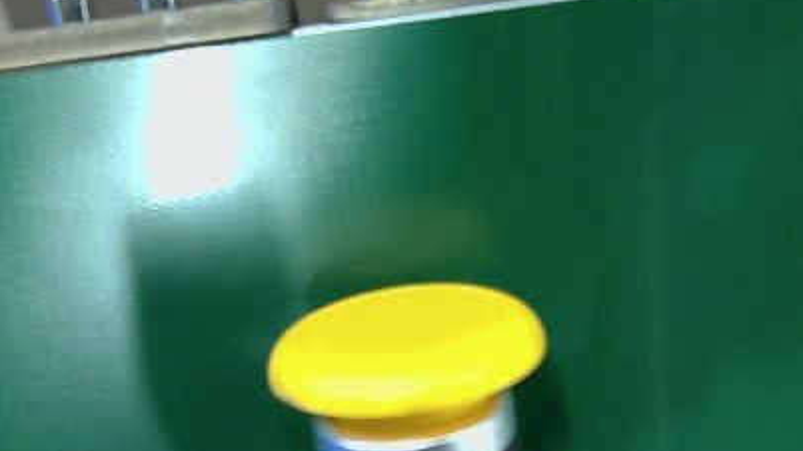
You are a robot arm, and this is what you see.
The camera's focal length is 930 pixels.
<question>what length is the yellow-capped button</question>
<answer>0.041 m</answer>
